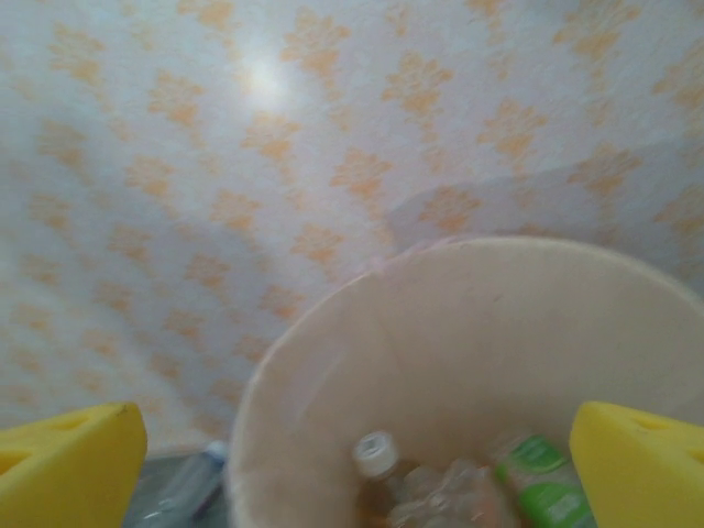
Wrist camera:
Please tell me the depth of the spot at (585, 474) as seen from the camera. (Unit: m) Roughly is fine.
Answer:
Roughly 0.09 m.
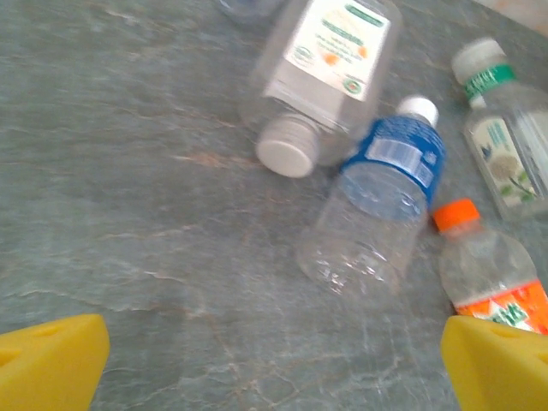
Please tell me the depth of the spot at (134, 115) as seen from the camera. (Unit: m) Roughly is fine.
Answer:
Roughly 0.23 m.
